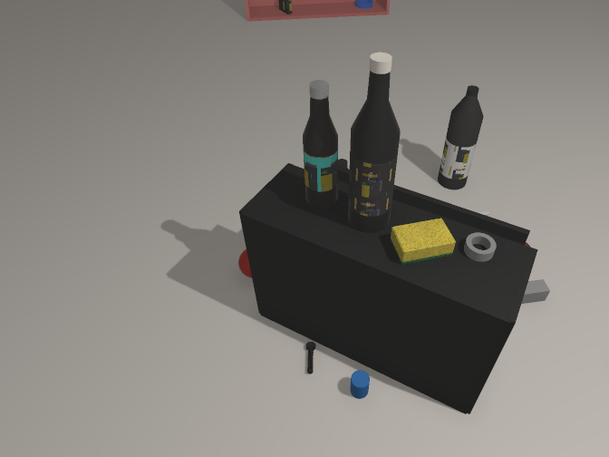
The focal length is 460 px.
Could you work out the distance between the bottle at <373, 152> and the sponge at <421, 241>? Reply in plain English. A string stretched from the bottle at <373, 152> to the sponge at <421, 241> would measure 0.17 meters.
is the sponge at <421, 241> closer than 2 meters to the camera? yep
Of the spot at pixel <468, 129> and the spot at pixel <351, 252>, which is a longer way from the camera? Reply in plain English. Comparing how far the spot at pixel <468, 129> and the spot at pixel <351, 252> are from the camera, the farther is the spot at pixel <468, 129>.
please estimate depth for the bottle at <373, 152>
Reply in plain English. The estimated depth of the bottle at <373, 152> from the camera is 0.68 meters.
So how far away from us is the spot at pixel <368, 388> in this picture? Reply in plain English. The depth at the spot at pixel <368, 388> is 0.91 meters.
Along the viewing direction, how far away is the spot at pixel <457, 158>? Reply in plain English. The spot at pixel <457, 158> appears at a camera distance of 1.28 meters.
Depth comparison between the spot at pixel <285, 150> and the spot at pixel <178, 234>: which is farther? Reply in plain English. From the camera's viewpoint, the farther of the spot at pixel <285, 150> and the spot at pixel <178, 234> is the spot at pixel <285, 150>.
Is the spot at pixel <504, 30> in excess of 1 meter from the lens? yep
